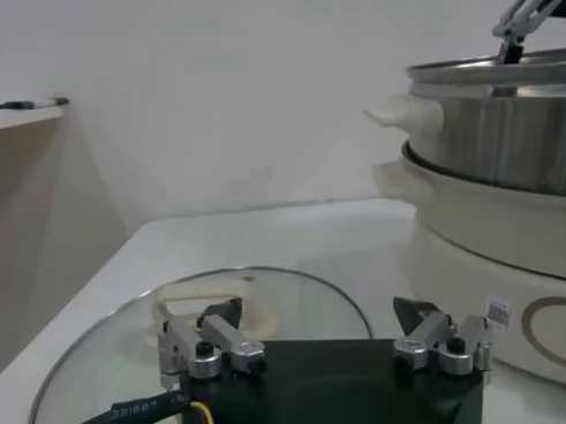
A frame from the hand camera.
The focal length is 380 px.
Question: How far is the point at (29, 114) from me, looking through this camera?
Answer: 54.9 centimetres

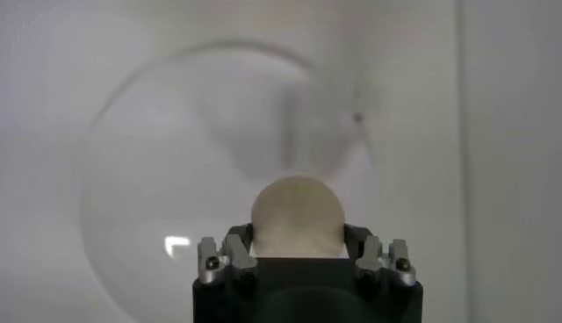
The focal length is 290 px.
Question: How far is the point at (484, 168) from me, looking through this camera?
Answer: 35.9 centimetres

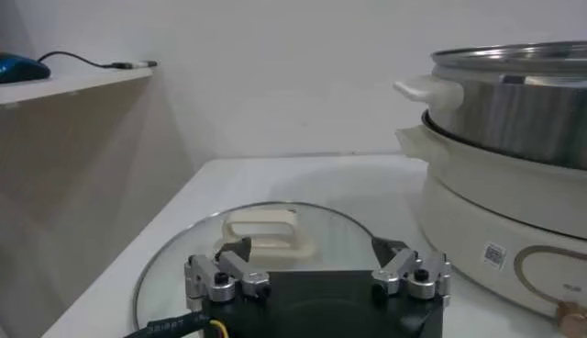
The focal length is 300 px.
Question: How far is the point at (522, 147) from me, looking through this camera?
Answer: 23.5 centimetres

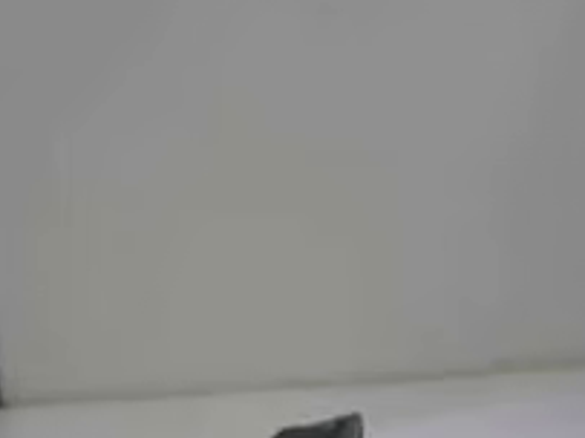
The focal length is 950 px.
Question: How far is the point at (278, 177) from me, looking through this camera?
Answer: 66.3 centimetres

